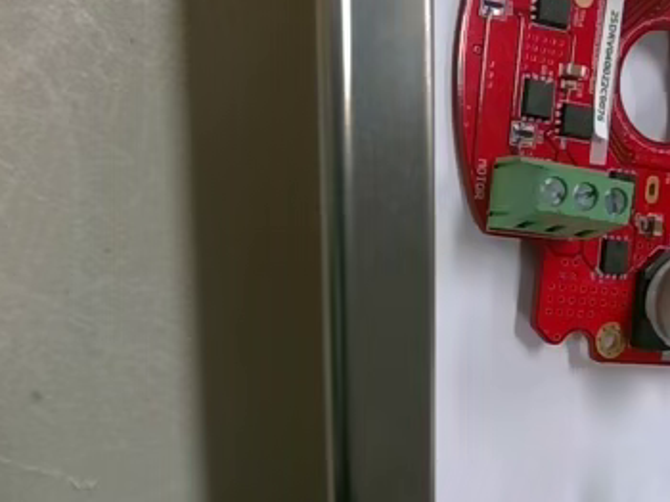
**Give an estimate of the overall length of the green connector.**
0.021 metres

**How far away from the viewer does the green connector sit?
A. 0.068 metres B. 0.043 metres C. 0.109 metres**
C.

